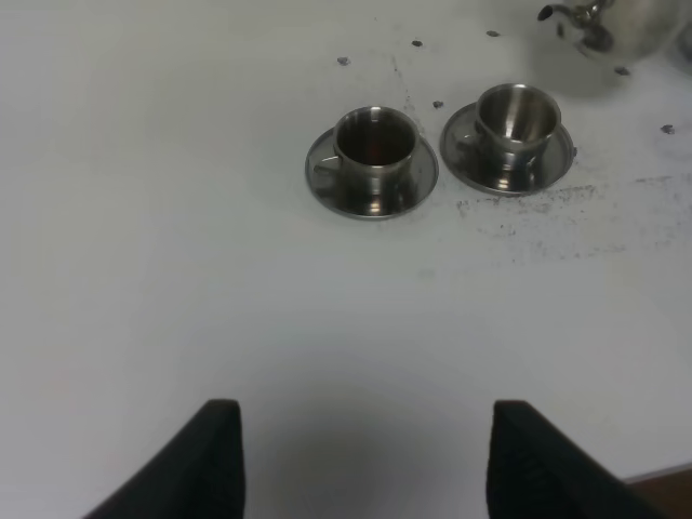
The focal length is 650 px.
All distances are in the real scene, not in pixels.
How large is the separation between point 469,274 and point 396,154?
0.10 meters

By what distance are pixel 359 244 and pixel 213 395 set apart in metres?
0.14

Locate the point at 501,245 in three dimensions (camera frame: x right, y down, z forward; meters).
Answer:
(0.100, -0.012, 0.440)

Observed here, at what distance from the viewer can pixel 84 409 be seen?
1.253 feet

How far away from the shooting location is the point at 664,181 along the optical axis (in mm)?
467

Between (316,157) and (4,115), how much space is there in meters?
0.25

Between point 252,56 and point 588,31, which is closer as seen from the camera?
point 588,31

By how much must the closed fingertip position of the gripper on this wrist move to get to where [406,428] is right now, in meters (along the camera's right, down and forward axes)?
(0.027, 0.063, 0.247)

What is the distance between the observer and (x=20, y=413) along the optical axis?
15.05 inches

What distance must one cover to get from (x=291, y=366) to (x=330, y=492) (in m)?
0.08

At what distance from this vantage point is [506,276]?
42.5 cm

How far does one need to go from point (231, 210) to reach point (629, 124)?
0.30 metres

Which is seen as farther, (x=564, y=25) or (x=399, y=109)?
(x=399, y=109)

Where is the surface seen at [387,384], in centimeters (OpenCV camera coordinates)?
(2.1, 7.1, 38.5)

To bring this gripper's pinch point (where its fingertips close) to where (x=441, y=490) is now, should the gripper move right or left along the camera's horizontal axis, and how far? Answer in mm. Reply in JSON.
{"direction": "right", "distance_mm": 44}

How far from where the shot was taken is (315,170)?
470mm

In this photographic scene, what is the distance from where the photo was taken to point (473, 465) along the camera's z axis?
0.36 m

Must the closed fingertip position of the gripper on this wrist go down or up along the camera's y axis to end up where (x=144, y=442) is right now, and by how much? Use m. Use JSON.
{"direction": "down", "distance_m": 0.070}

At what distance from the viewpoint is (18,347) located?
15.96 inches

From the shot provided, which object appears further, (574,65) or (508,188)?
(574,65)

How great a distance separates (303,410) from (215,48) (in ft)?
1.08

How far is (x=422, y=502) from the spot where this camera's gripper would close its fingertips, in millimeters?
247

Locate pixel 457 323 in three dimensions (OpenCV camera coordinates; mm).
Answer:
(66, 37, 407)

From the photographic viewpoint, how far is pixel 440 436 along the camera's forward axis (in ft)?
1.21

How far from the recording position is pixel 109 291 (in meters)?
0.43
